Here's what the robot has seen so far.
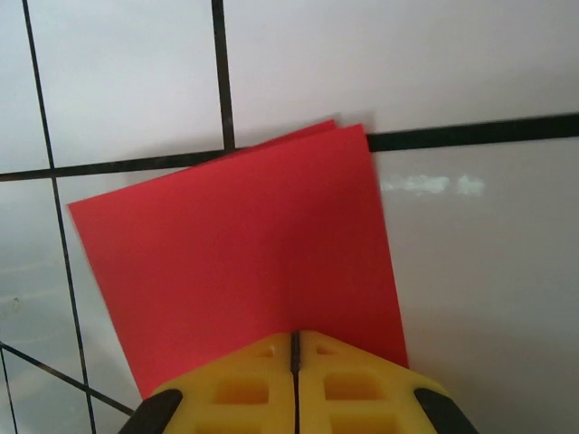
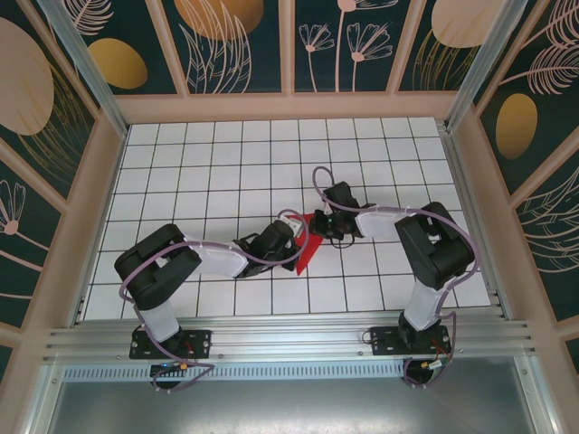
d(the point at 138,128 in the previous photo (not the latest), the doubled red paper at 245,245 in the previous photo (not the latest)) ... 6 cm
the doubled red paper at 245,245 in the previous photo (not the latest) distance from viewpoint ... 9 cm
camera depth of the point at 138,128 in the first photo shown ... 12 cm
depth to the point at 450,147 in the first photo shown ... 7 cm
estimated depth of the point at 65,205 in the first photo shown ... 15 cm
